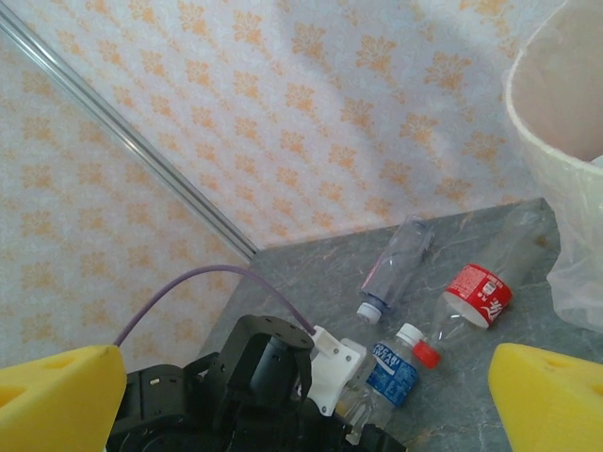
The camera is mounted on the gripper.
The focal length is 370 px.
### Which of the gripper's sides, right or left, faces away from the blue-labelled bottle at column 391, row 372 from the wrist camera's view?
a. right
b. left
b

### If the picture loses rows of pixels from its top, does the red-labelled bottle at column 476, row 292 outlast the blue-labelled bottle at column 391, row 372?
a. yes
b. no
b

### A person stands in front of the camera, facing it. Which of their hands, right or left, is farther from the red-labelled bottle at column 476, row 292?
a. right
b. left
a

